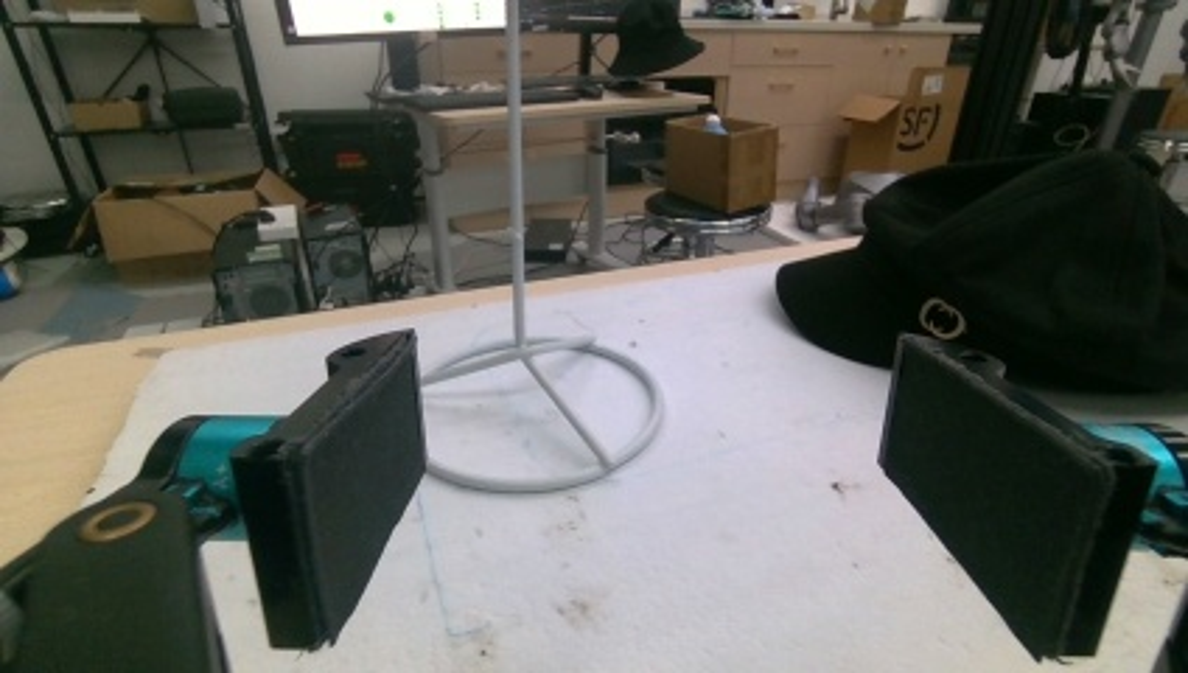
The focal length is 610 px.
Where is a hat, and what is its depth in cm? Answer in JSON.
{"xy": [657, 49], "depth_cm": 158.6}
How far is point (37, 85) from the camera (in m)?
2.31
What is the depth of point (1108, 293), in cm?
31.0
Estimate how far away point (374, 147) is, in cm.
247.9
